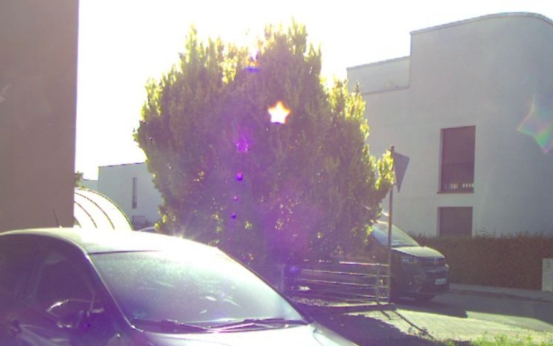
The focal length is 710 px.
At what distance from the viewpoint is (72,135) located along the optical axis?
12542mm

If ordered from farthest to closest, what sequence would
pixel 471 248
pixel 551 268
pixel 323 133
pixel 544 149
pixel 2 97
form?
pixel 544 149 > pixel 471 248 > pixel 551 268 > pixel 323 133 > pixel 2 97

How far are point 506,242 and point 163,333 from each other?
19922 millimetres

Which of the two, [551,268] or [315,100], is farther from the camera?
[551,268]

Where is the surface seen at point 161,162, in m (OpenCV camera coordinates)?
(-1.97, -0.17, 12.13)

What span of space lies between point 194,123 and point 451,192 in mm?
17264

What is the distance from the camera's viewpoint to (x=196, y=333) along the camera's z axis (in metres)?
3.76

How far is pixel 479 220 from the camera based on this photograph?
26.1 m

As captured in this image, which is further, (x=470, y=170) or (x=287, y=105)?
(x=470, y=170)

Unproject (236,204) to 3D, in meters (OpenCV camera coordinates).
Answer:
(-0.66, 0.49, 11.35)

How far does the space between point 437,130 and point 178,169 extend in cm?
1717

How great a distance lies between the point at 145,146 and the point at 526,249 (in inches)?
542

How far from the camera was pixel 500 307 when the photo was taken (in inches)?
599

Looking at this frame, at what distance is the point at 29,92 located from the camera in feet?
39.4

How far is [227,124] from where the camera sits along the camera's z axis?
1164 centimetres

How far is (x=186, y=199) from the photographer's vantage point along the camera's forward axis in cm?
1143

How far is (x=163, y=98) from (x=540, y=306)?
9.48m

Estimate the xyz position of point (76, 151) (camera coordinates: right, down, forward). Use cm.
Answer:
(-358, -38, 1255)

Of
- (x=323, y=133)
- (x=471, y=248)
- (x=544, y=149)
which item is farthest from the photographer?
(x=544, y=149)

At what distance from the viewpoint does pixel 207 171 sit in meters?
11.4

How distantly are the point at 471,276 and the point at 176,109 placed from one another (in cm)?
1465

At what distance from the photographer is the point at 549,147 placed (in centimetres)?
2662
